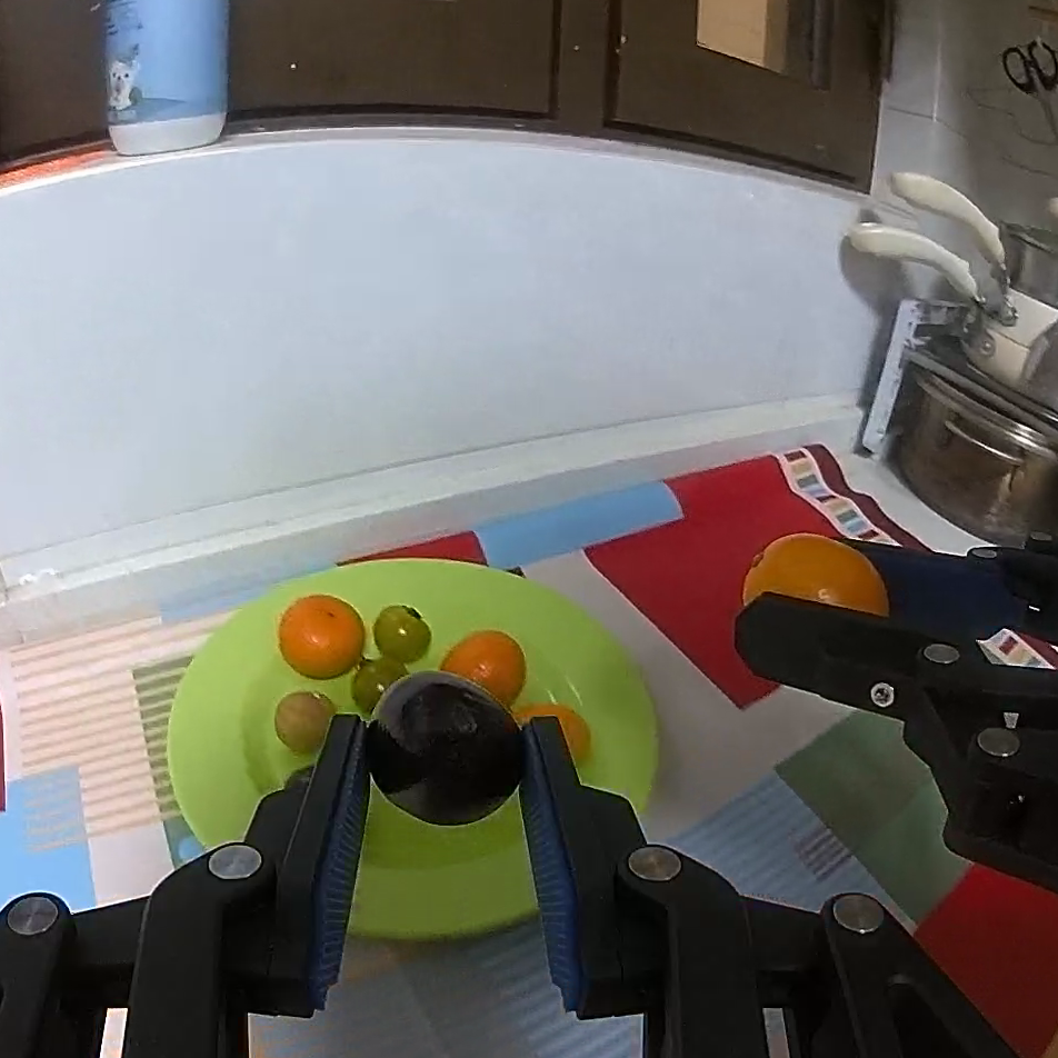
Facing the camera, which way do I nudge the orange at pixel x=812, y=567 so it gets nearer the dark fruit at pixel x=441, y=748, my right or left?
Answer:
Right
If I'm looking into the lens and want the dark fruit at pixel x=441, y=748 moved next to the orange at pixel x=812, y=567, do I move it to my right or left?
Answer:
Left
